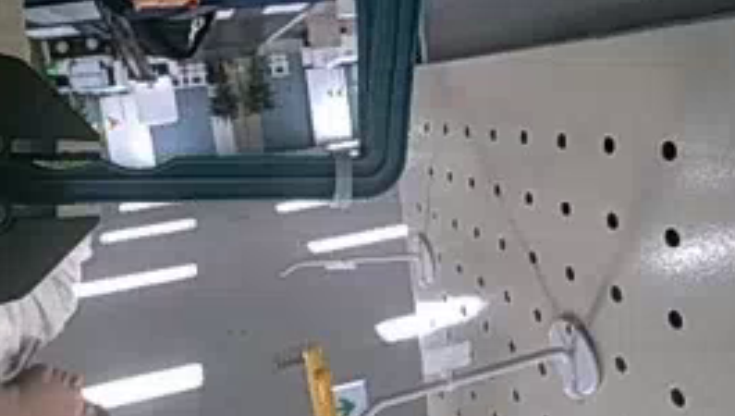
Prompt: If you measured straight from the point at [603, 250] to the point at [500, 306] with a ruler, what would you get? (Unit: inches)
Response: I get 4.1 in.

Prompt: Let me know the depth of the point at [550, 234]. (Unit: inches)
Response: About 10.7 in from the camera.

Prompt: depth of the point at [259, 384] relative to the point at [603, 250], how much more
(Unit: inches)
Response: 126.9 in more distance.

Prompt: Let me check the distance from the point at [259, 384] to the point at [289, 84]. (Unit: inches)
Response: Estimated: 152.2 in.

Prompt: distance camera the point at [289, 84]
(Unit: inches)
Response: 256.3 in from the camera.

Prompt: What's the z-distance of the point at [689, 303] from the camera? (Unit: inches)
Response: Depth: 7.9 in.

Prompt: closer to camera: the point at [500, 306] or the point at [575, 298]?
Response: Closer: the point at [575, 298]

